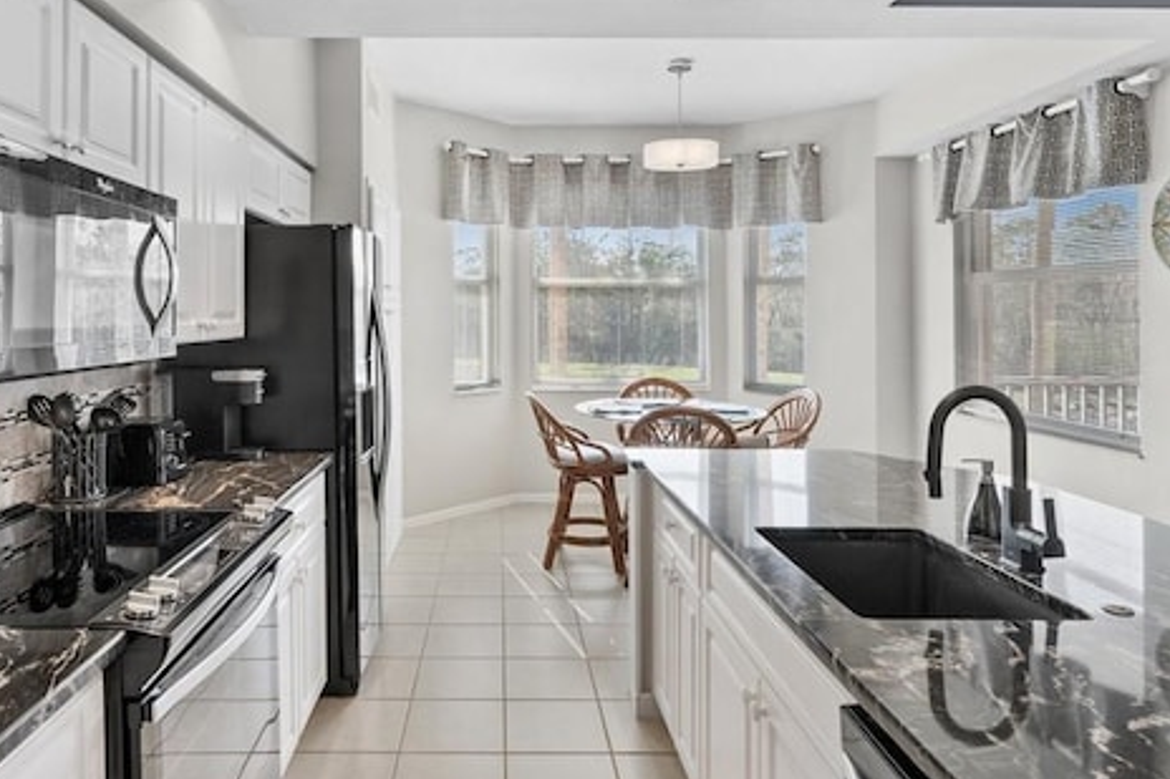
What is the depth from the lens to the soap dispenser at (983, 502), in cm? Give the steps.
Opposite edges: (991, 460), (982, 543)
Actual size across the line of sight ~ 18.0 cm
Size in the image = sqrt((991 - 982)**2 + (543 - 460)**2) = 83 px
Focal length ~ 830 px
Depth = focal length * actual size / size in the image = 830 * 18.0 / 83 = 180.0 cm
